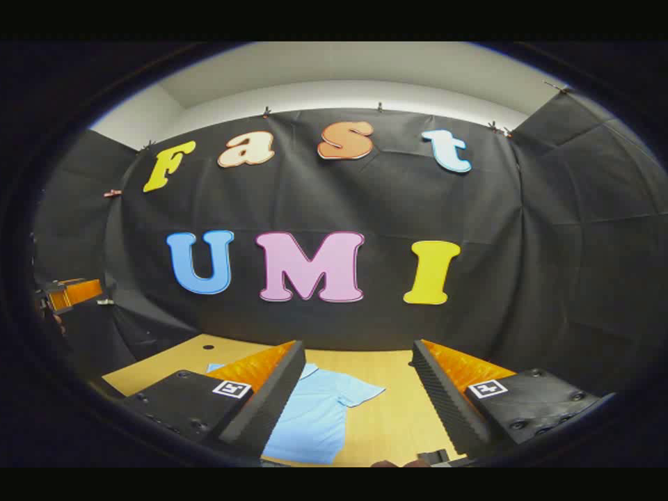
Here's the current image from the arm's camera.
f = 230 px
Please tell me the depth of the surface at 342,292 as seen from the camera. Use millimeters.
827
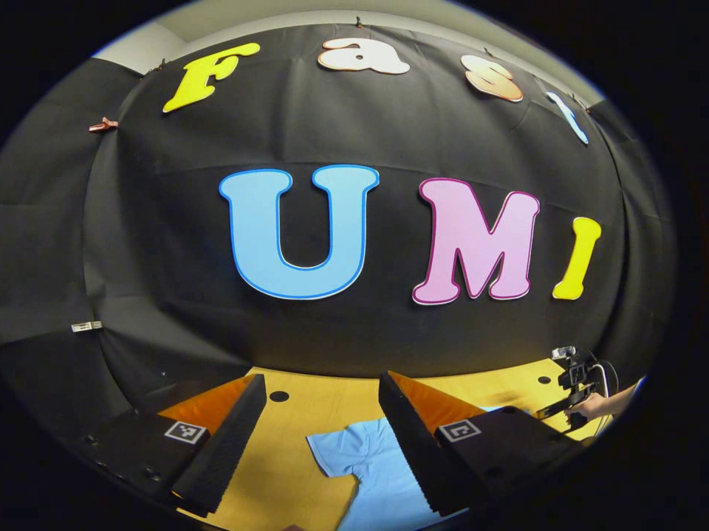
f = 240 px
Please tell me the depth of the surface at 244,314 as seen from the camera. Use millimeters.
506
